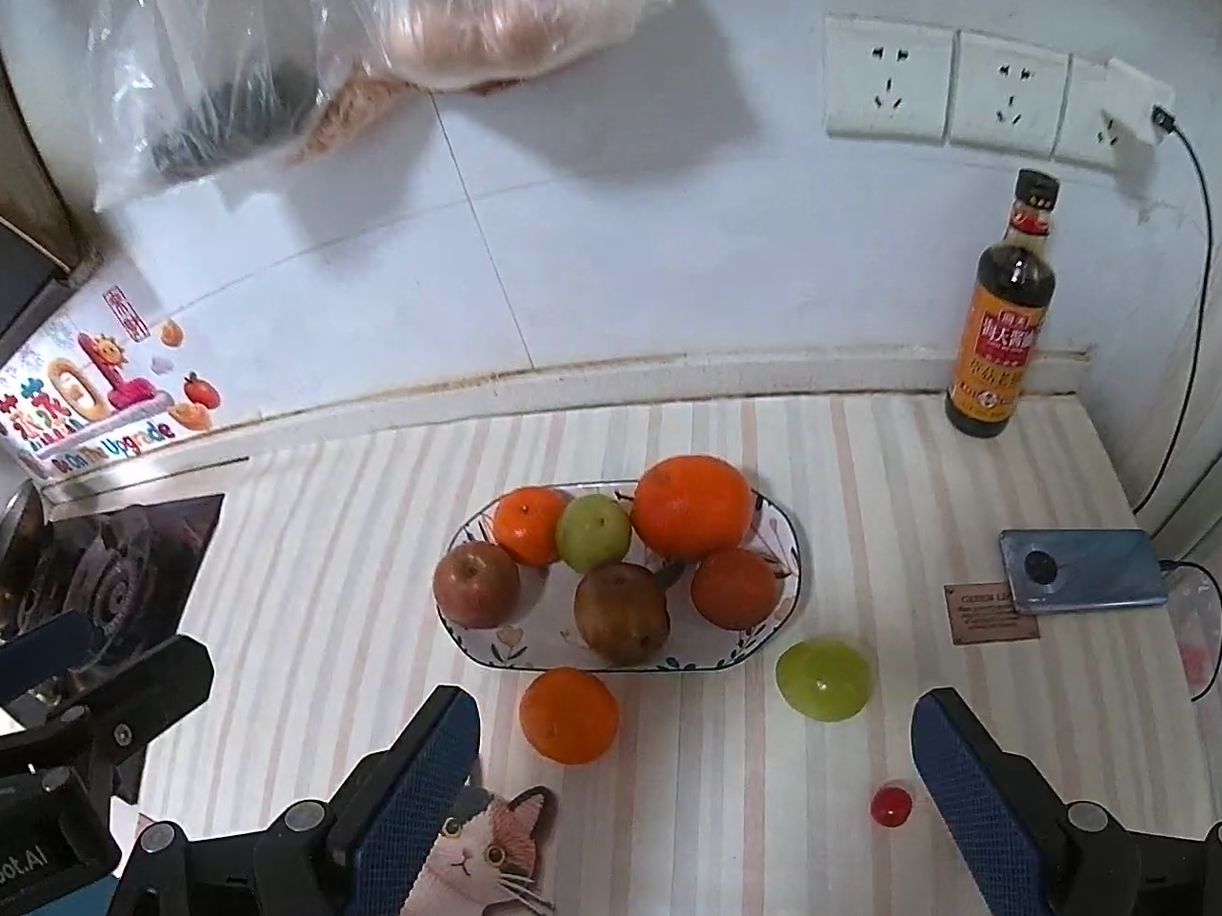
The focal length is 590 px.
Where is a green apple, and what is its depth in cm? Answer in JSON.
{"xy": [593, 531], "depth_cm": 39.7}
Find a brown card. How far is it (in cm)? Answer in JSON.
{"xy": [980, 613], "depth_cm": 40.6}
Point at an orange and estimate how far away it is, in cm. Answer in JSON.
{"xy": [567, 711], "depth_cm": 34.9}
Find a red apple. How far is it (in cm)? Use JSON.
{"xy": [477, 583], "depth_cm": 38.9}
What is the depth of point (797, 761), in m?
0.367
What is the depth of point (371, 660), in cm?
43.7
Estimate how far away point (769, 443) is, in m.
0.513
